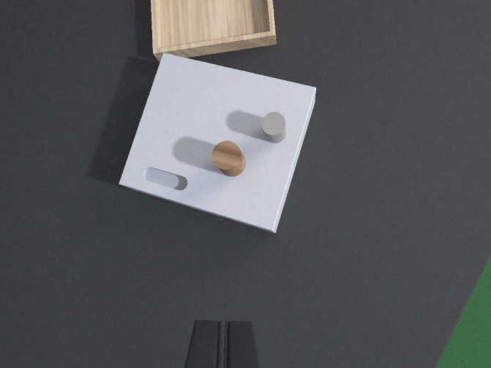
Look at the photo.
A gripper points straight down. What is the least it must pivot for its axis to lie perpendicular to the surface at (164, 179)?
0°
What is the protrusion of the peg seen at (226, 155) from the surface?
2.3 centimetres
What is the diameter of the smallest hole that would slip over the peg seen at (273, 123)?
1.5 centimetres
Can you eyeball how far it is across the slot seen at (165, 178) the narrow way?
1.0 centimetres
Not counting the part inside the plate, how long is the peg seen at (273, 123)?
1.9 centimetres
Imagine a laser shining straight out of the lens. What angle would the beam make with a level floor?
78°
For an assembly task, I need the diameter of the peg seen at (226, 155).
1.8 centimetres
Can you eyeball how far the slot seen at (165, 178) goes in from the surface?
0.6 centimetres
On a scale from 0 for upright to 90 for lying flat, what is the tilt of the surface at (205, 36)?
90°
